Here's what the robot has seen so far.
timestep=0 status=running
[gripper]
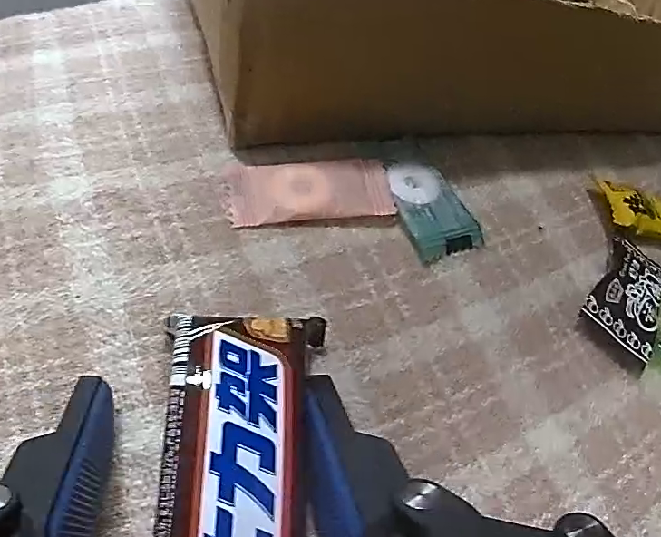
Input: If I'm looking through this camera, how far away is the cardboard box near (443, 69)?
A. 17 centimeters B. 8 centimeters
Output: A. 17 centimeters
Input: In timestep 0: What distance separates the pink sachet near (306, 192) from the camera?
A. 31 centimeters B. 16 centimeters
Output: B. 16 centimeters
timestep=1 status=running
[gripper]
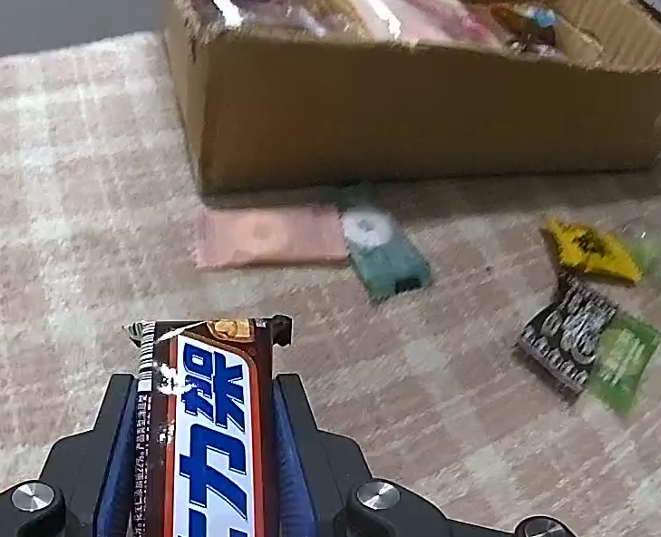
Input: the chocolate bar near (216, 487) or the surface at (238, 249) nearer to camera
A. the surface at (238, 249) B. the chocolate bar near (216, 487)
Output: B. the chocolate bar near (216, 487)
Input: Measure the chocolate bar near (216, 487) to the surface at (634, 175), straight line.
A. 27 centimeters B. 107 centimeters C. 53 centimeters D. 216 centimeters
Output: A. 27 centimeters
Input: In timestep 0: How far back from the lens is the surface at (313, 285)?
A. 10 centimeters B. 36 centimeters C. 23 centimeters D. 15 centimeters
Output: D. 15 centimeters
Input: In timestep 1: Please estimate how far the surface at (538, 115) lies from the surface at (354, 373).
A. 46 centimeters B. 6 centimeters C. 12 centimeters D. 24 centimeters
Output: C. 12 centimeters
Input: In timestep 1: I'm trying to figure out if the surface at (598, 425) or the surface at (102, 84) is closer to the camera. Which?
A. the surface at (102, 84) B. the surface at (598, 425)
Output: B. the surface at (598, 425)
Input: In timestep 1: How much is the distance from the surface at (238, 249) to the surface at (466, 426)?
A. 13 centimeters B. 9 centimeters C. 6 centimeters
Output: B. 9 centimeters
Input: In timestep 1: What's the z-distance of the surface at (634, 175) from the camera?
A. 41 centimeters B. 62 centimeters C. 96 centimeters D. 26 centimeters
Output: D. 26 centimeters
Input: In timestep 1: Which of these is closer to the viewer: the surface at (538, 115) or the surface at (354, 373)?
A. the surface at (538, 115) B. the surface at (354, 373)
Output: B. the surface at (354, 373)
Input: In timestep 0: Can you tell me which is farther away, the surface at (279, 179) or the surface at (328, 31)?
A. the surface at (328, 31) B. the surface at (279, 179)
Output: B. the surface at (279, 179)
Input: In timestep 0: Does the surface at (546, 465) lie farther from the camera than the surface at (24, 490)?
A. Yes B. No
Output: A. Yes
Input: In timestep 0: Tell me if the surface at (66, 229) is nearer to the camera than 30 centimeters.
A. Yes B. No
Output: A. Yes
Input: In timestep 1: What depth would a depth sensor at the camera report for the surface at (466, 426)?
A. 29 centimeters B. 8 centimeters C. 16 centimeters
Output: C. 16 centimeters
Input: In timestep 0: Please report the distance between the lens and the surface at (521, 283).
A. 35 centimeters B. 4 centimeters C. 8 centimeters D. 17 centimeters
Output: D. 17 centimeters
